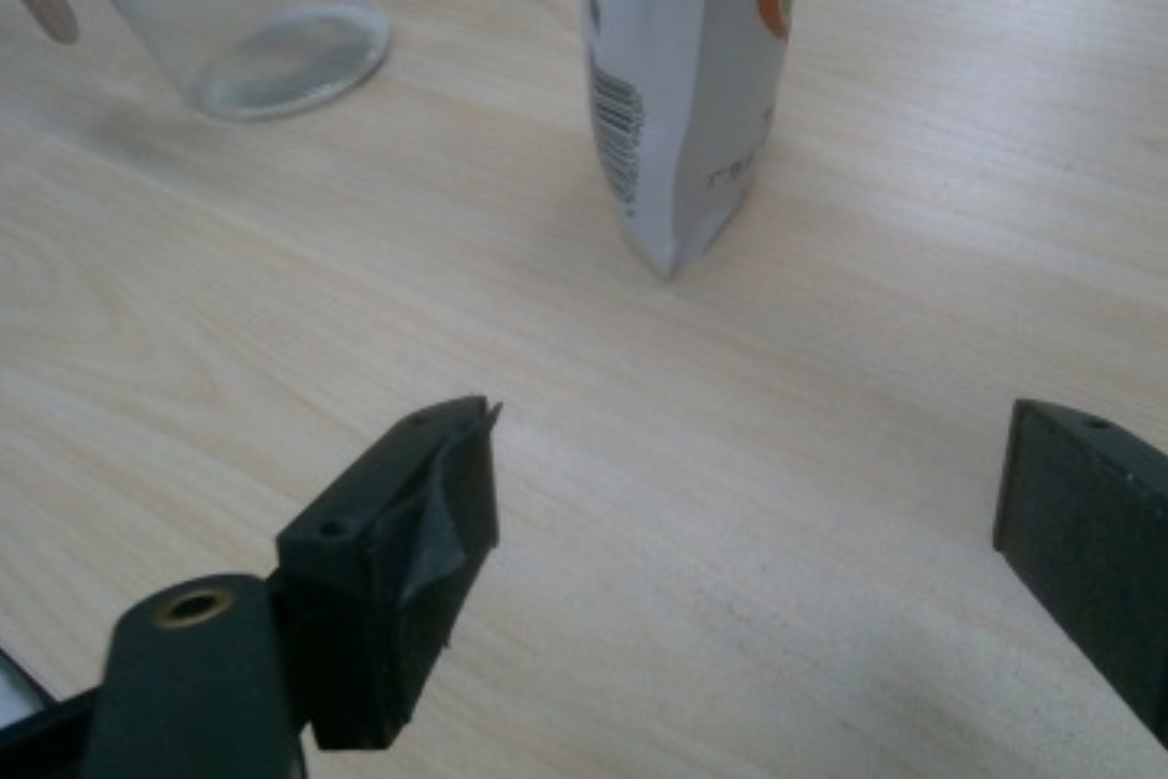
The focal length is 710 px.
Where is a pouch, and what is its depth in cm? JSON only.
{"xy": [692, 115], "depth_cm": 15.2}
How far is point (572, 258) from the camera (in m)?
0.196
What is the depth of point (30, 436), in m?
0.178
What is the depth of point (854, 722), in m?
0.125
